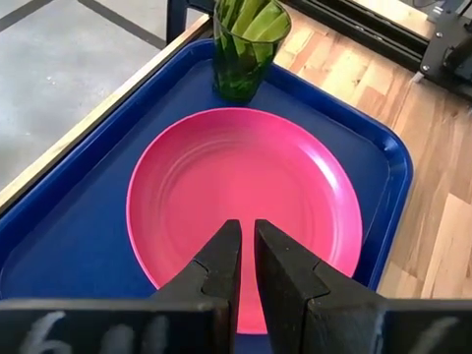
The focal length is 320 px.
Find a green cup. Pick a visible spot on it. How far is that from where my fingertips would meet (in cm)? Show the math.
Where the fingertips would meet: pixel (251, 235), depth: about 11.0 cm
Green cup: pixel (253, 21), depth: about 40.7 cm
Forward = object depth - fingertip depth = 40.7 - 11.0 = 29.7 cm
Right of the fingertips: about 3.0 cm
Down from the fingertips: about -22.3 cm
Straight-line distance = sqrt(forward^2 + right^2 + down^2) = sqrt(29.7^2 + 3.0^2 + (-22.3)^2) = 37.3 cm
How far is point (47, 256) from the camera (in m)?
0.317
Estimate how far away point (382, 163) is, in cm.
44.0
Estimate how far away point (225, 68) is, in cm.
39.9
